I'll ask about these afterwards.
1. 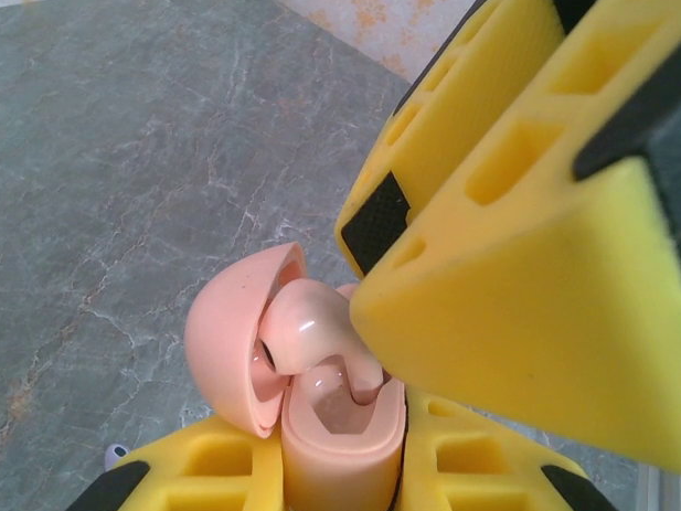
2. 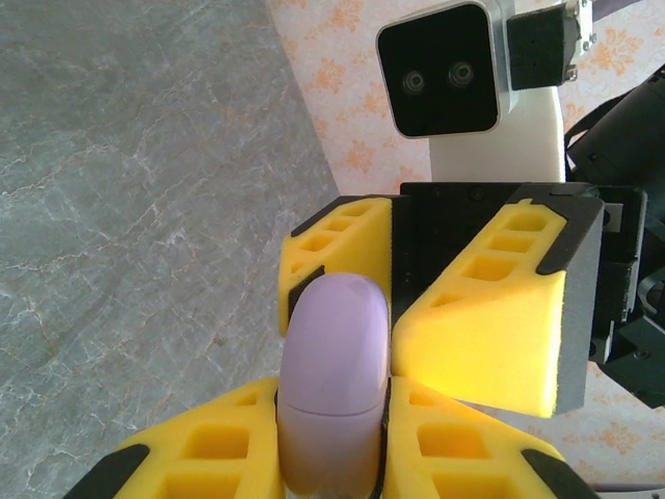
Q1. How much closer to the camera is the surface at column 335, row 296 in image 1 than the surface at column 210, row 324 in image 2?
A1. 28.7 centimetres.

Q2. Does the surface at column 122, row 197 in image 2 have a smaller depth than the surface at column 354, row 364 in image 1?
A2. No.

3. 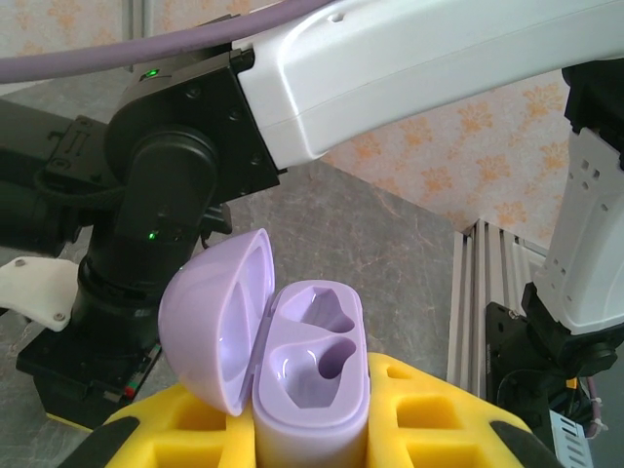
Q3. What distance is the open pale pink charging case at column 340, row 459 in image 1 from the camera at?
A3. Approx. 6.2 centimetres.

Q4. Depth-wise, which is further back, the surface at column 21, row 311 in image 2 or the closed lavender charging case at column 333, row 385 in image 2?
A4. The surface at column 21, row 311 in image 2.

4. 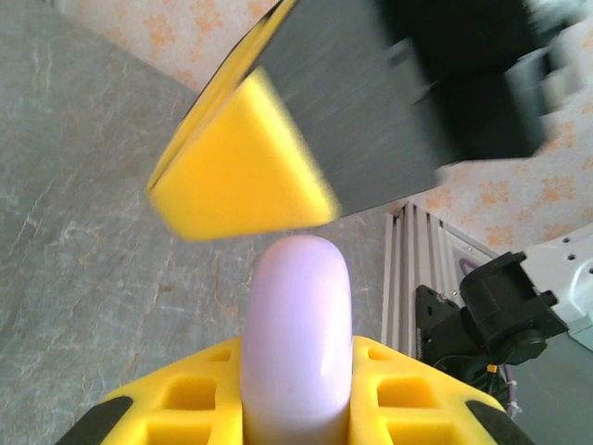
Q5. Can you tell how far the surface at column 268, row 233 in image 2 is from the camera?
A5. Approx. 47.3 centimetres.

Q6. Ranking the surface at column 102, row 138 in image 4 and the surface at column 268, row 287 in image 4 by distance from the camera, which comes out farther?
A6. The surface at column 102, row 138 in image 4.

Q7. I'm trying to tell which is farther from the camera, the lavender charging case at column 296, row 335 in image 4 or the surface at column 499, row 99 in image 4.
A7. The surface at column 499, row 99 in image 4.

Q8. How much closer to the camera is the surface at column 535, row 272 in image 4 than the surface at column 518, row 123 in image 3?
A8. 26.3 centimetres.

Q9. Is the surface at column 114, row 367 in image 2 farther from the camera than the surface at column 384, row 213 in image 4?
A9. No.

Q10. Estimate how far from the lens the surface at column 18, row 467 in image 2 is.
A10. Approx. 22.3 centimetres.

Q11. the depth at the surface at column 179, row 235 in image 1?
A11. Approx. 32.6 centimetres.

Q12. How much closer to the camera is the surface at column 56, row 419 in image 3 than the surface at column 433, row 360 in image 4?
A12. 14.3 centimetres.

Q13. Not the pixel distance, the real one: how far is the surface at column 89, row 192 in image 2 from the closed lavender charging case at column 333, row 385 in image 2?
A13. Approx. 29.7 centimetres.

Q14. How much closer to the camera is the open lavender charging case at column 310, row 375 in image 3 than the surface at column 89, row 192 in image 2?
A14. 22.5 centimetres.

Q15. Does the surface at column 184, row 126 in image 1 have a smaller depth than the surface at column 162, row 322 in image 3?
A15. No.

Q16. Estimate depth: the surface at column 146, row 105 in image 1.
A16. Approx. 40.4 centimetres.

